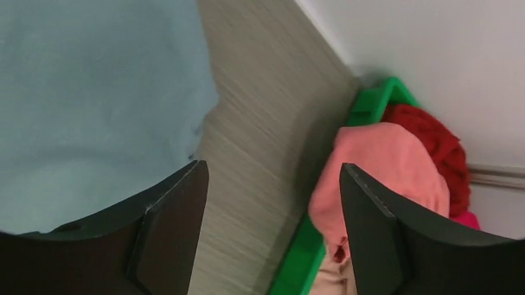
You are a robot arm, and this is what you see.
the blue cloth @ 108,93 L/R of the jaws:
Left
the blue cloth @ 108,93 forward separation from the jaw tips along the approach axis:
13 cm
